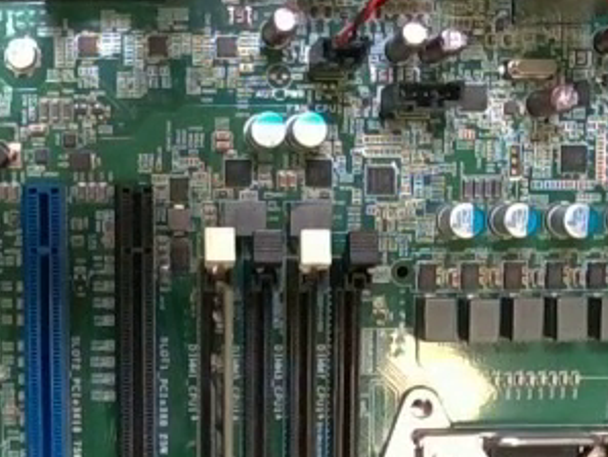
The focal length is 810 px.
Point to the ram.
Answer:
(226, 445)

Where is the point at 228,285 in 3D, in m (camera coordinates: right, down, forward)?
(-0.017, 0.013, 0.184)

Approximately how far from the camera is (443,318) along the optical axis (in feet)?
0.637

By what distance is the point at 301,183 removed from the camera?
0.193 metres

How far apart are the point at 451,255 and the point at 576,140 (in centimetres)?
4.0

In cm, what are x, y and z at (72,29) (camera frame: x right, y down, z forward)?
(-5.3, -4.6, 18.2)

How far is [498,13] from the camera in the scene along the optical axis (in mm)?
202

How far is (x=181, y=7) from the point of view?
0.187m

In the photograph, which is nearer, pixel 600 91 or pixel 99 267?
pixel 99 267

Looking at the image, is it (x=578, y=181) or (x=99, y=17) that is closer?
(x=99, y=17)

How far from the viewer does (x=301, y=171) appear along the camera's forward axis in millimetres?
193

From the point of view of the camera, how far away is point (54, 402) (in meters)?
0.175

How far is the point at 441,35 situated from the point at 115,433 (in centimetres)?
11.7

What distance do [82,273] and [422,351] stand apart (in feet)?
0.272

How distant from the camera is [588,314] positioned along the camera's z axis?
20.3 centimetres

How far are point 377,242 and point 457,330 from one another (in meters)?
0.035

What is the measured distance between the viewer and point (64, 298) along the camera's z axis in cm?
17.7
